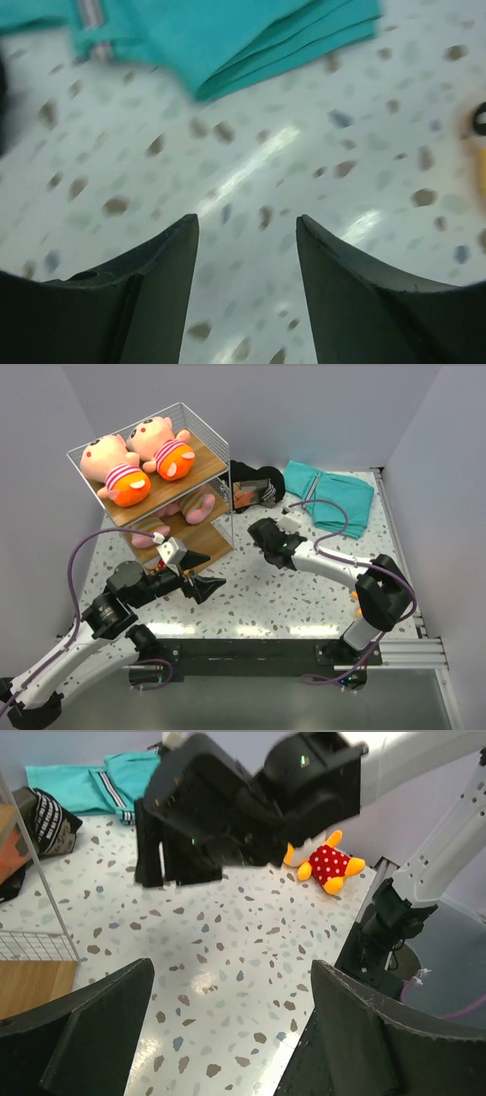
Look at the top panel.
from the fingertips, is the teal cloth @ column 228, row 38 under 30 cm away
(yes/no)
yes
